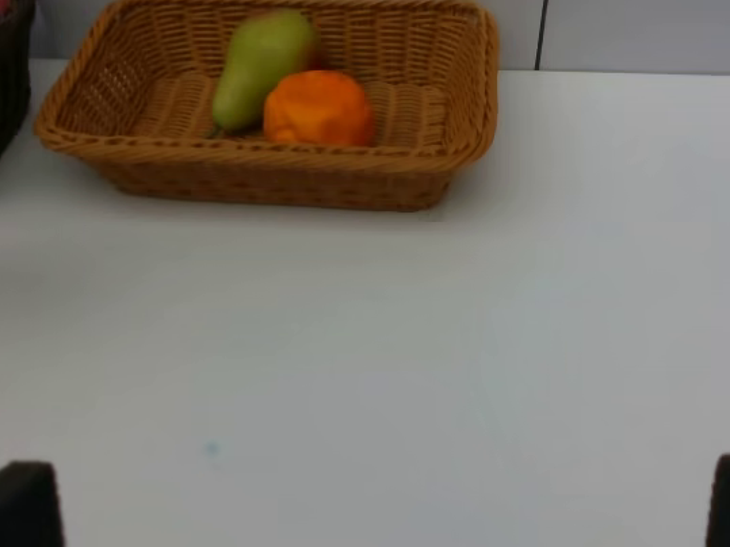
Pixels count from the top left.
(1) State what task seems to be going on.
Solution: The gripper seems to be putting produce-like items into a wicker basket or taking them out.
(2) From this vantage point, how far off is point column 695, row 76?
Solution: 67.2 cm.
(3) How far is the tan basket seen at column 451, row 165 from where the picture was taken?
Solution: 49.6 cm.
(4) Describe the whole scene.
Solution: A brown wicker basket holding a green pear-shaped item and an orange, rounded item sits toward the back of a white surface. Part of a dark object shows at the upper left, and black gripper tips appear at the lower corners. Most of the surface in front of the basket is empty.
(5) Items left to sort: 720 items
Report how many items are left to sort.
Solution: There are 720 items left to sort.
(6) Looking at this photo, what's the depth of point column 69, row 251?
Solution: 54.3 cm.
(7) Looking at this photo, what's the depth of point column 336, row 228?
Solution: 55.4 cm.
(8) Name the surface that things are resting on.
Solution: A plain white tabletop
